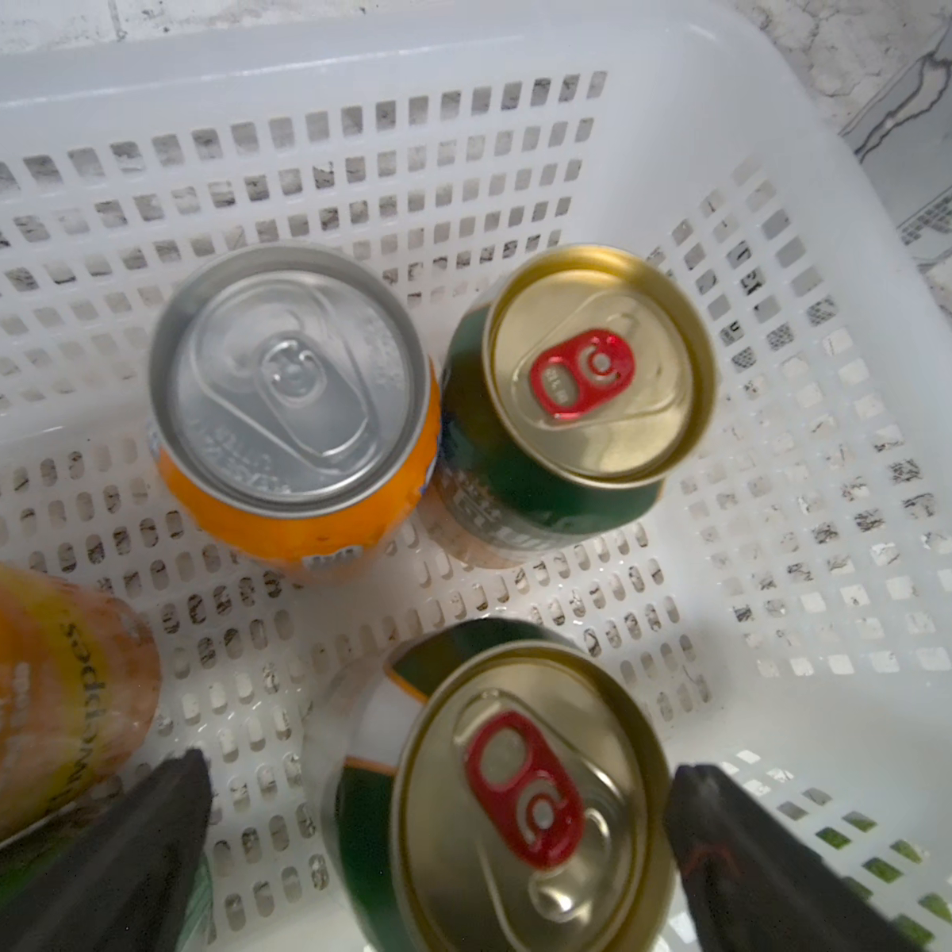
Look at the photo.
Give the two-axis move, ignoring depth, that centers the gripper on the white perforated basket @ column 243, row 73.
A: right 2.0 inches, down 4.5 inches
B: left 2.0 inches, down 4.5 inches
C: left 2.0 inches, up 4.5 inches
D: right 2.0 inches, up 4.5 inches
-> C
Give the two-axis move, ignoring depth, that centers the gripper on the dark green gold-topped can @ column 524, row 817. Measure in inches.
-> right 0.6 inches, down 0.1 inches
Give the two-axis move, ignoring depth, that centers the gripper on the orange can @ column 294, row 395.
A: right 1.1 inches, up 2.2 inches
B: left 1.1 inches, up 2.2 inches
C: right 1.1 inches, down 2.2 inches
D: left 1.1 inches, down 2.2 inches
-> B
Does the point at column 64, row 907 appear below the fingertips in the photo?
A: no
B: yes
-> B
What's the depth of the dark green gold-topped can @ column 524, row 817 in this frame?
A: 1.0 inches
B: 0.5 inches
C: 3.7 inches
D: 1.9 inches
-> C
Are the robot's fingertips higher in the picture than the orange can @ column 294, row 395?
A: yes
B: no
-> B
